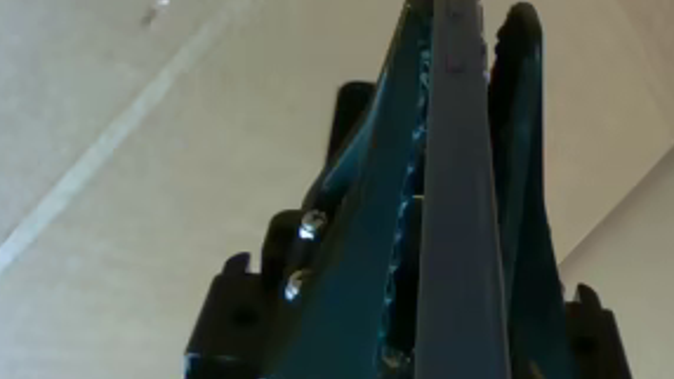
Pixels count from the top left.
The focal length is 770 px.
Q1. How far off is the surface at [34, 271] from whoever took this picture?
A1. About 21.2 in.

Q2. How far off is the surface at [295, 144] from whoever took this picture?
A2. About 22.9 in.

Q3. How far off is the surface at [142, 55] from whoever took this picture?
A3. About 18.5 in.

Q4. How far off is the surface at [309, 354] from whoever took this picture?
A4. About 5.9 in.

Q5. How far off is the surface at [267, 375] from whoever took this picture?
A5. About 6.0 in.

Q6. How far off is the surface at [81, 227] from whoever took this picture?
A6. About 21.0 in.

